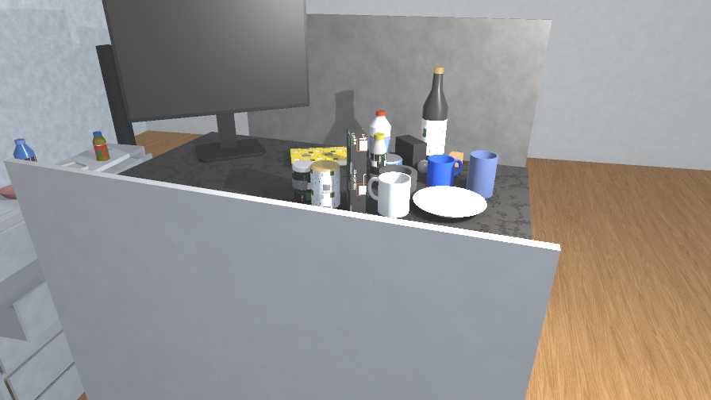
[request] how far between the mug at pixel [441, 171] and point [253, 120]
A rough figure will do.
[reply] 1.1 m
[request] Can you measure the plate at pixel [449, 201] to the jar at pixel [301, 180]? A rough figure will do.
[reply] 0.4 m
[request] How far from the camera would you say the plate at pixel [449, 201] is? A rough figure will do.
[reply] 1.1 m
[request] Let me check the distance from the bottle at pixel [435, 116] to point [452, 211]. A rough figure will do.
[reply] 0.4 m
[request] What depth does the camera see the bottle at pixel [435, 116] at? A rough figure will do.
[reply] 1.3 m
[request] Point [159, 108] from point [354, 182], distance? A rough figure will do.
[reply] 0.7 m
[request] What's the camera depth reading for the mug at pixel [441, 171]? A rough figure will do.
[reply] 1.2 m
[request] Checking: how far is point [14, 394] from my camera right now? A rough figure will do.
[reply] 1.4 m
